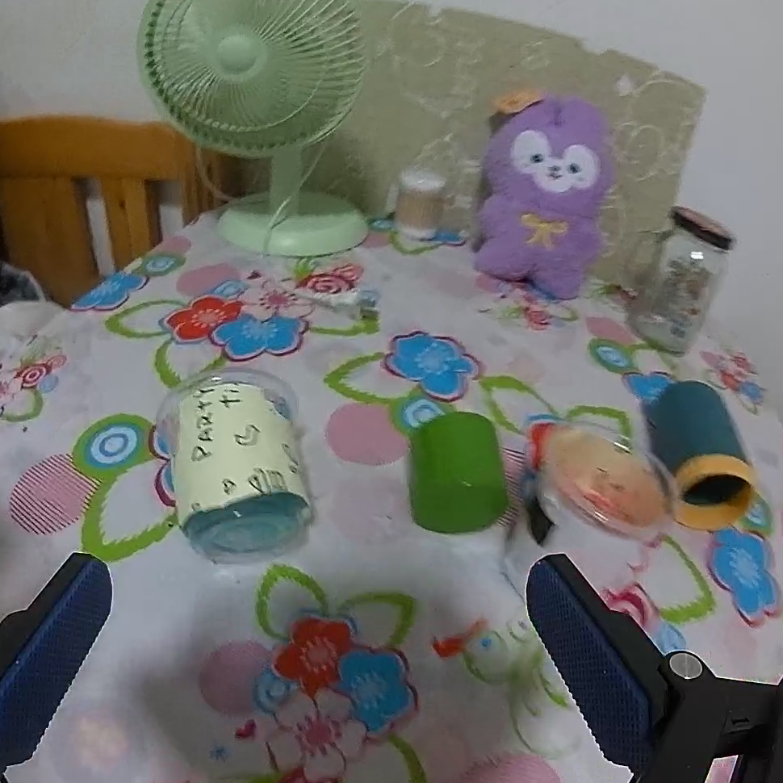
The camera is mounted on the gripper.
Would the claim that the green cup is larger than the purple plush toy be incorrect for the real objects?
yes
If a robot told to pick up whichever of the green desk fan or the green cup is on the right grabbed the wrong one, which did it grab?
the green desk fan
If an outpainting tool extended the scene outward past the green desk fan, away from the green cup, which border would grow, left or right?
left
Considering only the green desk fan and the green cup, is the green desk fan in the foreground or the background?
the background
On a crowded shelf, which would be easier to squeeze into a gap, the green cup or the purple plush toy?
the green cup
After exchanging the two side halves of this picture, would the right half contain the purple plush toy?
no
